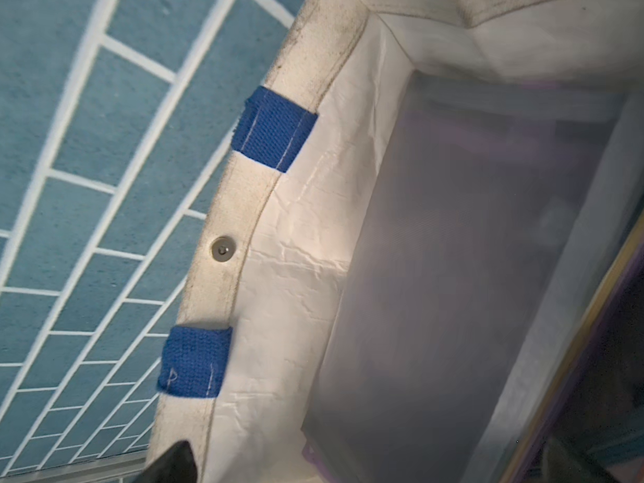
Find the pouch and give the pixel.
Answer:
(451, 279)

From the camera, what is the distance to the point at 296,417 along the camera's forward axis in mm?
247

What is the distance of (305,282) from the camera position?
0.841ft

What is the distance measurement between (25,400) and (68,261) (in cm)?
24.4

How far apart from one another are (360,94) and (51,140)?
0.18 meters

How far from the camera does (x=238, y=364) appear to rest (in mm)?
227

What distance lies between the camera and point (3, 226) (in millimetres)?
252

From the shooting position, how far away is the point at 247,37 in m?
0.20

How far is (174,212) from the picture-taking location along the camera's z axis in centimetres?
28.3

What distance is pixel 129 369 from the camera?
0.45 meters

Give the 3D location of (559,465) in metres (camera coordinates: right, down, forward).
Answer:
(0.058, 0.051, 0.079)

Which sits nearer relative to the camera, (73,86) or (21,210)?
(73,86)

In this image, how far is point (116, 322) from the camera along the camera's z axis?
1.204 feet

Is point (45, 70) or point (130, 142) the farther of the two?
point (130, 142)

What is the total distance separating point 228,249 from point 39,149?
0.378ft

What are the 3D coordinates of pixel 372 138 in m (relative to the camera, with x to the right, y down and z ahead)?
(0.034, -0.061, 0.222)

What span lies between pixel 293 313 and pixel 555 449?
18.7 centimetres

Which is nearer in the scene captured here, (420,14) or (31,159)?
(420,14)
